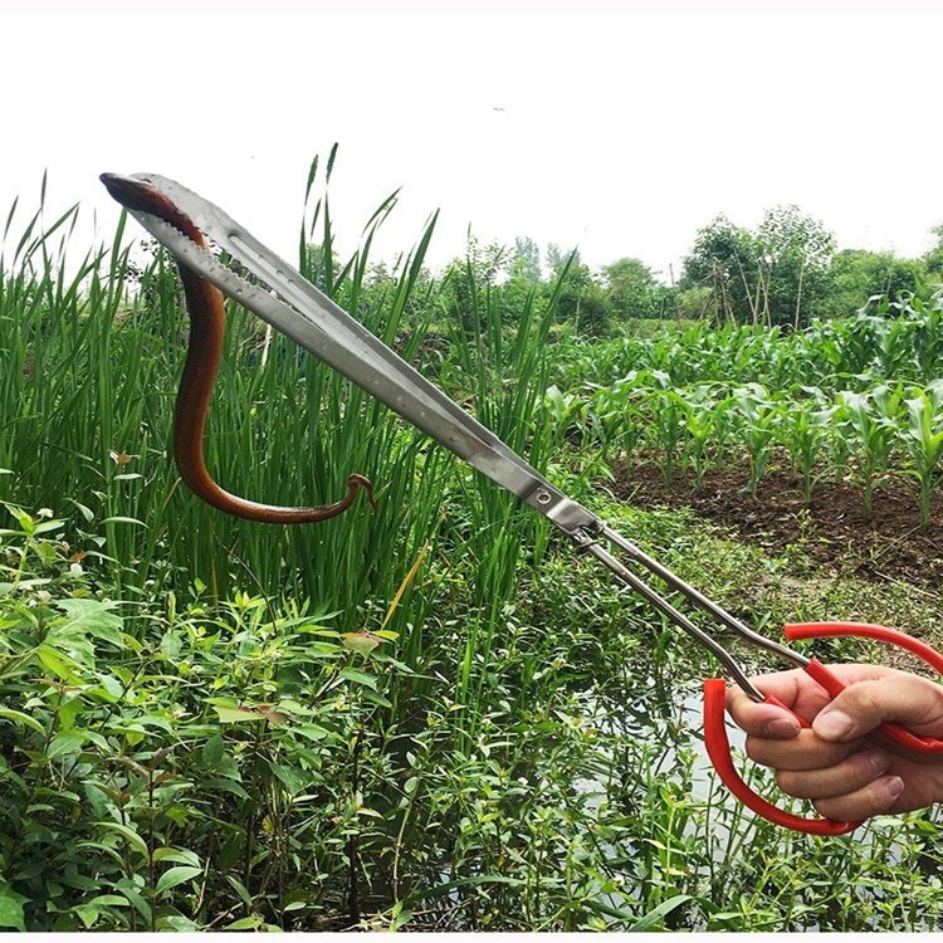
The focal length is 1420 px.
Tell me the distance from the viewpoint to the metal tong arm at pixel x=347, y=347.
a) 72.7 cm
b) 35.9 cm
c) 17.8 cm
a
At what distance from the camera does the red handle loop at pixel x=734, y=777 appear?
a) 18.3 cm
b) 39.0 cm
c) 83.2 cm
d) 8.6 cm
c
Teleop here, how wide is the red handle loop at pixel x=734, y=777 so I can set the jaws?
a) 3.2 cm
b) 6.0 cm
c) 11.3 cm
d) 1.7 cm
b
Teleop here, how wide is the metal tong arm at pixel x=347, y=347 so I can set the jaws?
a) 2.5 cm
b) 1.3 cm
a
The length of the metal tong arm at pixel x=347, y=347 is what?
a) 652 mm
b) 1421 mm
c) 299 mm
c
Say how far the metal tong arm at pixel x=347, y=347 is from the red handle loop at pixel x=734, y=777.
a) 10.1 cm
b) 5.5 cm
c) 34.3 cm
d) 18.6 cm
c
